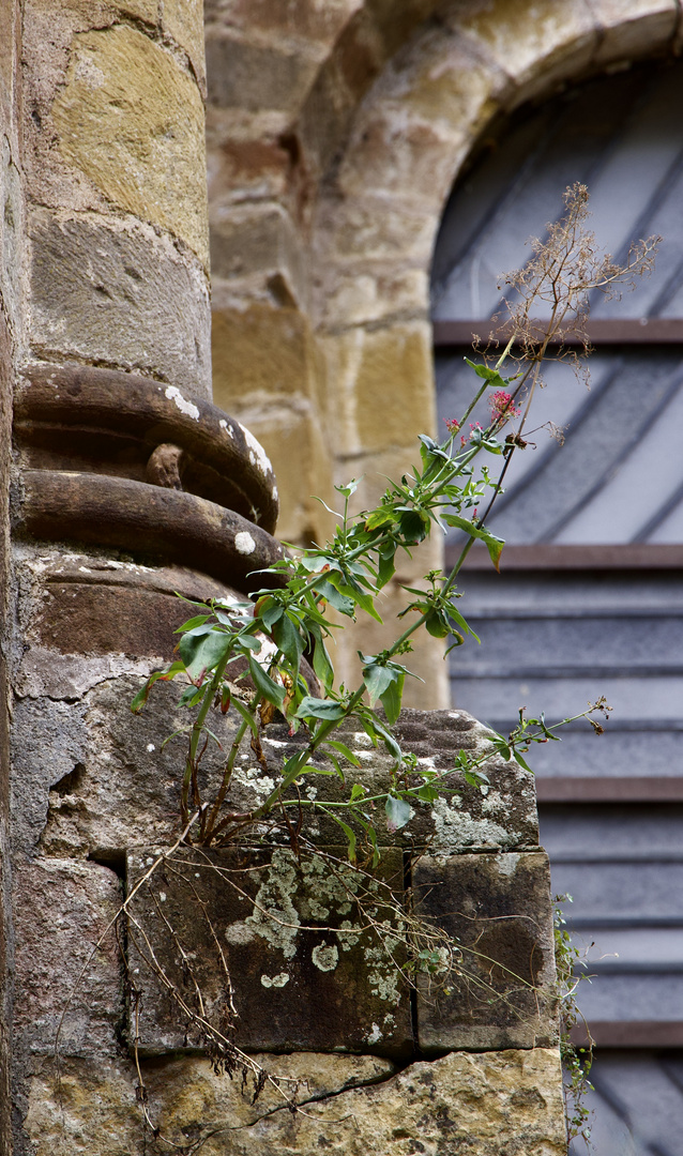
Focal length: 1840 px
The weathered stone block near (x=268, y=951) has a width of 0.28m.
At full length, the green plant near (x=353, y=588) measures close to 0.98m.
The span of the green plant near (x=353, y=588) from edge to edge is 0.44m.
